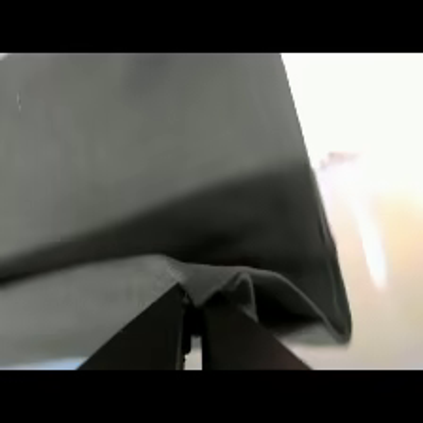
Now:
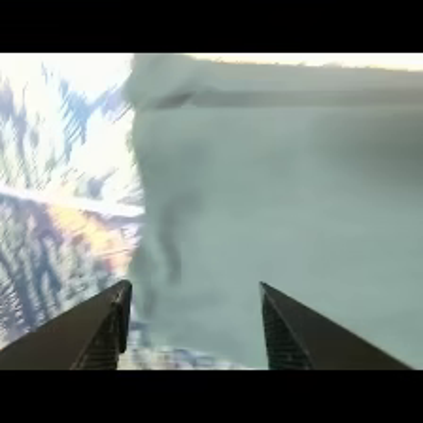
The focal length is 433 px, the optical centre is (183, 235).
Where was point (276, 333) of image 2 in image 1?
on the gripper
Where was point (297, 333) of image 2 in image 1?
on the gripper
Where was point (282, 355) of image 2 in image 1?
on the gripper
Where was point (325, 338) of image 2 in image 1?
on the gripper
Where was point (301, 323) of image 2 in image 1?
on the gripper
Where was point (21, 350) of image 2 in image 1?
on the gripper
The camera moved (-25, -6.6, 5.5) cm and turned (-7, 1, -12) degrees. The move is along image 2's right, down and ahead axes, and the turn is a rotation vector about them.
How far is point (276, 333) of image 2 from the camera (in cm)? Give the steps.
Same point in image 1: it moves with the camera, so can't triangulate
Estimated depth ≈ 14.1 cm
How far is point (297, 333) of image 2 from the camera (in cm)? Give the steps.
Same point in image 1: it moves with the camera, so can't triangulate
Estimated depth ≈ 12.1 cm
